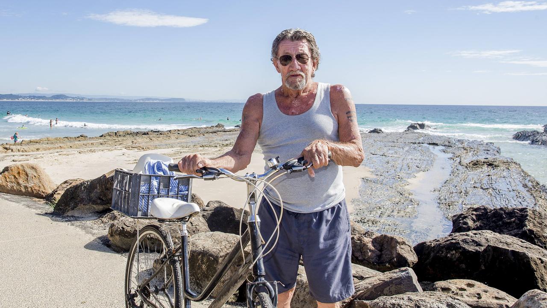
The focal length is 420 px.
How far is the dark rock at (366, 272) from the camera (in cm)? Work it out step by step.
Edges: (351, 266), (382, 273)
Actual size: about 28.8 cm
Size in pixels = sqrt((382 - 351)^2 + (273 - 266)^2) = 32 px
Distance from the camera = focal length * actual size / size in pixels = 420 * 28.8 / 32 = 378.0 cm
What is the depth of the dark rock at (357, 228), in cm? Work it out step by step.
Edges: (350, 231), (366, 231)
Actual size: about 20.3 cm
Size in pixels = 366 - 350 = 16 px
Distance from the camera = focal length * actual size / size in pixels = 420 * 20.3 / 16 = 532.9 cm
